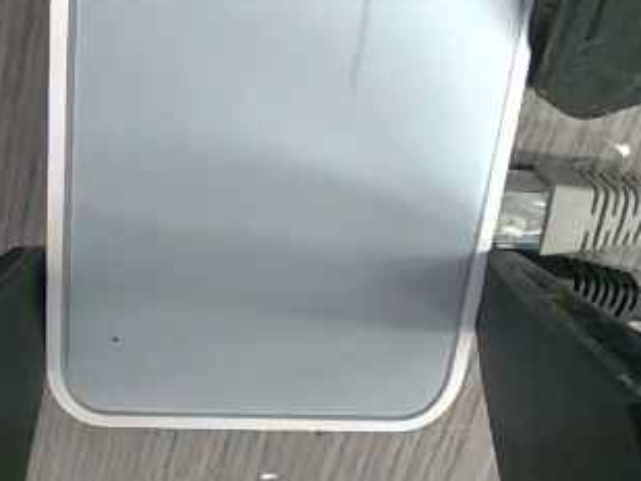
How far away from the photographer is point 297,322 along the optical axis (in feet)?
0.475

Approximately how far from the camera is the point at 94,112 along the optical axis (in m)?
0.124

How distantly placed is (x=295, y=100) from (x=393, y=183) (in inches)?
0.80

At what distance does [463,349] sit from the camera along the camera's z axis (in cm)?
15.2

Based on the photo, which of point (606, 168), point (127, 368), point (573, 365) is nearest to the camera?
point (573, 365)

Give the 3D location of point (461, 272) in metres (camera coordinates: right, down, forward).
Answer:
(0.022, 0.005, 0.145)

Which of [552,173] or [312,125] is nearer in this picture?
[312,125]

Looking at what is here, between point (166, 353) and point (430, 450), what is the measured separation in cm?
7.2

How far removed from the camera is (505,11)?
12.7 centimetres

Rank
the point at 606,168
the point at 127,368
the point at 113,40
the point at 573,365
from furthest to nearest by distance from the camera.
the point at 606,168, the point at 127,368, the point at 113,40, the point at 573,365

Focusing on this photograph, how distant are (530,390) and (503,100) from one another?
4.3 centimetres

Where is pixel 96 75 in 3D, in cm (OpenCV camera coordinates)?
(-3.1, -2.3, 12.2)

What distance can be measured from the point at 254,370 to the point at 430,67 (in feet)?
0.184

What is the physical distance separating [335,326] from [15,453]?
5.2 centimetres

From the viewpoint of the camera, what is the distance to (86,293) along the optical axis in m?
0.137

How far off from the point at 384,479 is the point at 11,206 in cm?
9.6

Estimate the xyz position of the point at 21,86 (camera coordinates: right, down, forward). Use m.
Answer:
(-0.049, -0.025, 0.143)

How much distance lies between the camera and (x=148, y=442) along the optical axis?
0.590ft

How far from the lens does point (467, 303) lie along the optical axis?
0.486ft

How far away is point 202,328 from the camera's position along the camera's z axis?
14.3cm

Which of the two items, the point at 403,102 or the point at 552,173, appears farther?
the point at 552,173

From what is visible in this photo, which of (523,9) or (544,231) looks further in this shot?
(544,231)

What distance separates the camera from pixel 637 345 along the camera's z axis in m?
0.101
